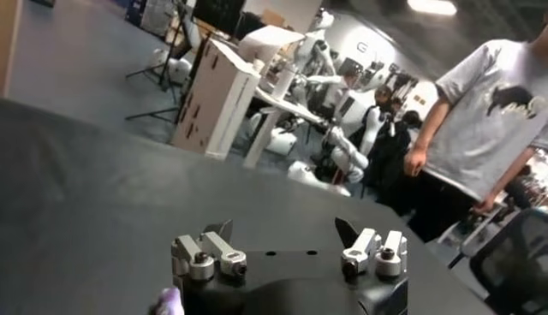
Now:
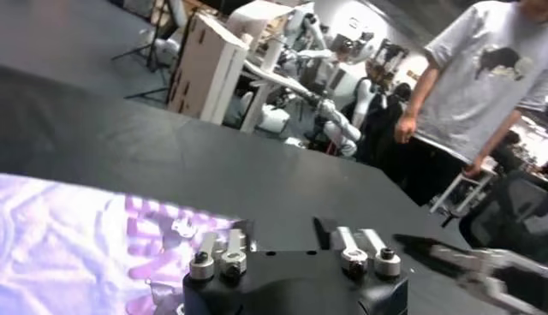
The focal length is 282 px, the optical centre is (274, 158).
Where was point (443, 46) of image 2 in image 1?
[455, 82]
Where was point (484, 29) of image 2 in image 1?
[495, 67]
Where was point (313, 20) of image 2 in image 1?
[324, 47]
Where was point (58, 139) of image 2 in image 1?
[68, 185]
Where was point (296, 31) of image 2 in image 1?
[307, 56]
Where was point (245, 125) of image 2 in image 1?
[252, 152]
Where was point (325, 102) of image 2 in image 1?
[334, 130]
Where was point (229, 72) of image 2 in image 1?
[240, 99]
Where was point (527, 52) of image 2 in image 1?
[540, 91]
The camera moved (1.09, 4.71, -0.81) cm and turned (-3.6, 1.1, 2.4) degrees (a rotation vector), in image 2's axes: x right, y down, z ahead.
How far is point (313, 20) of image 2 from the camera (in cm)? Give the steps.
Match in image 1: (324, 47)
Lens distortion: small
Without the rotation = (324, 47) rotated by (3.6, -1.1, -2.4) degrees = (315, 24)
Parallax in y = 24 - 20 = 4 px, too small to triangulate
Estimated depth ≈ 273.2 cm
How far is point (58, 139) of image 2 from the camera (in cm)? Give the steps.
Match in image 1: (68, 185)
Lens distortion: small
Without the rotation = (68, 185) rotated by (3.6, -1.1, -2.4) degrees = (62, 176)
Parallax in y = 176 - 139 = 37 px
Pixels from centre = 176 - 158 = 18 px
Depth = (focal length × move down - pixels from centre × move ahead) / parallax = (282 × 4.71 - 18 × (-0.81)) / 37 = (1328.22 - (-14.58)) / 37 = 1342.8 / 37 = 36.3 cm
